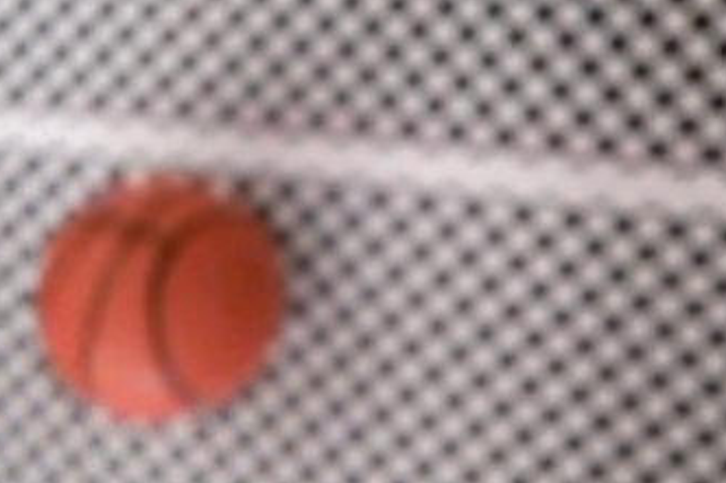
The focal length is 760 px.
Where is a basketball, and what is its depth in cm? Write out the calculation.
Location: (160, 296)
Endpoints: (43, 331), (278, 262)
Size in the image = sqrt((278 - 43)^2 + (331 - 262)^2) = 245 px
Physical size ≈ 5.2 cm
Distance from the camera = focal length * physical size / size in the image = 760 * 5.2 / 245 = 16.1 cm
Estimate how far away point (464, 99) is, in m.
0.204
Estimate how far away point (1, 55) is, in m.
0.222
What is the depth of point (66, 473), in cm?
22.8
